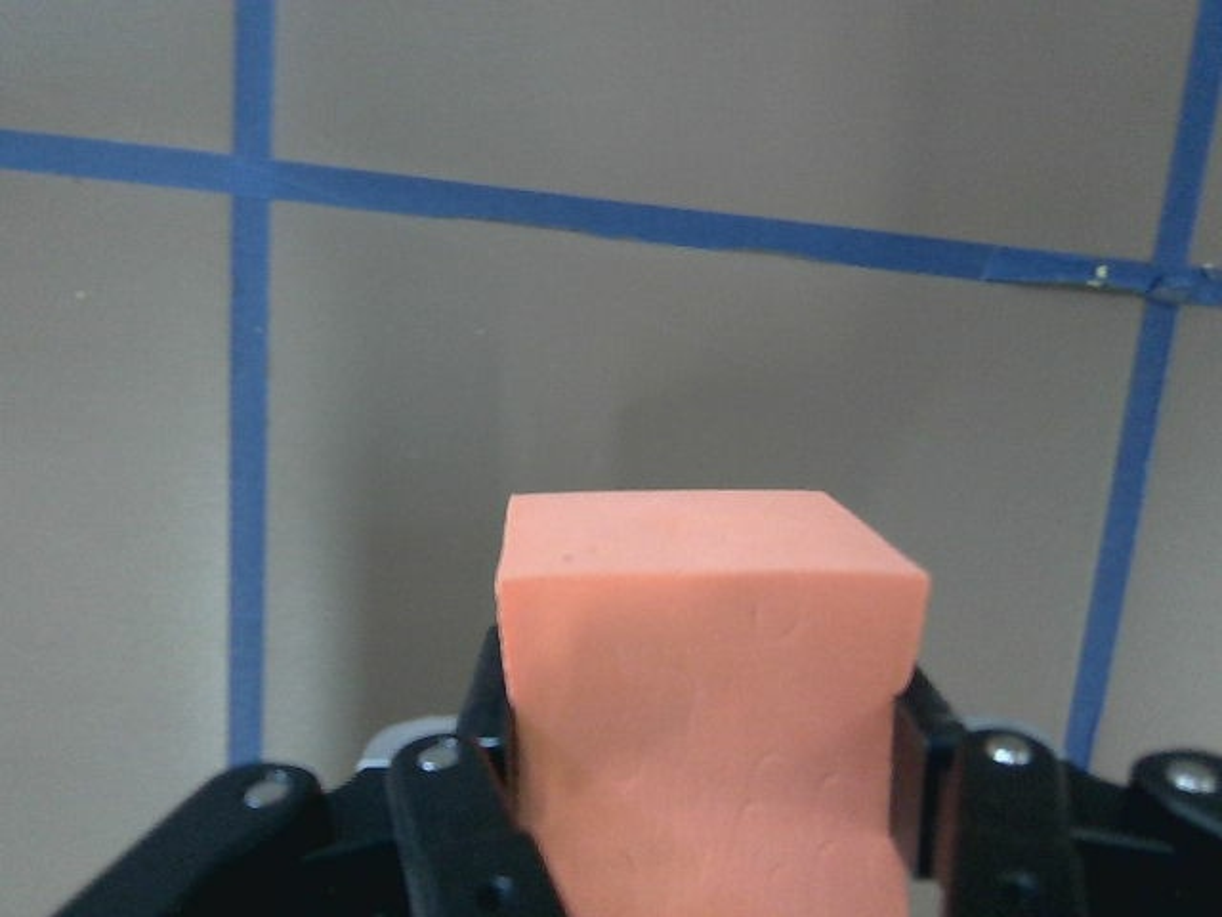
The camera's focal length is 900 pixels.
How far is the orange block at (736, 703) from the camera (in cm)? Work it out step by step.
True span ~ 5.4 cm
Endpoints: (512, 703), (890, 703)
Span in pixels = 890 - 512 = 378 px
Depth = focal length * true span / span in pixels = 900 * 5.4 / 378 = 12.9 cm
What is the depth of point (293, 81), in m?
0.221
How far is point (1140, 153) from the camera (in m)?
0.231
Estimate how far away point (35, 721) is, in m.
0.246
